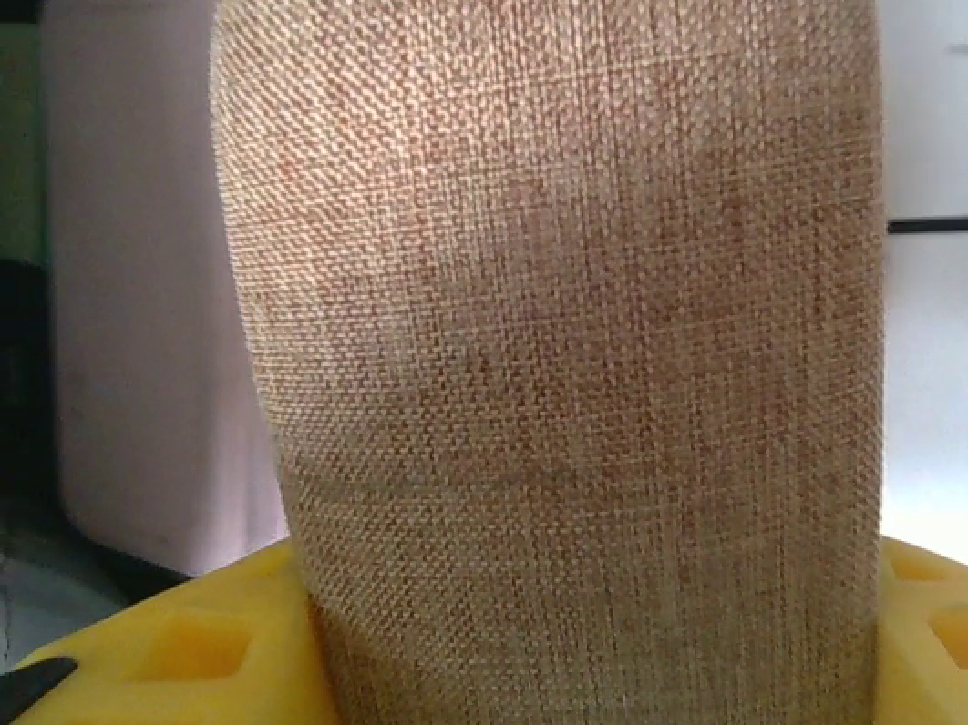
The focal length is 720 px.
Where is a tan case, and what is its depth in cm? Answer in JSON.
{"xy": [567, 290], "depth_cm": 5.8}
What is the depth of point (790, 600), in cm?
6.2
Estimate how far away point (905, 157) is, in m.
0.179
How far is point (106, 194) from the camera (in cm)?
31.1
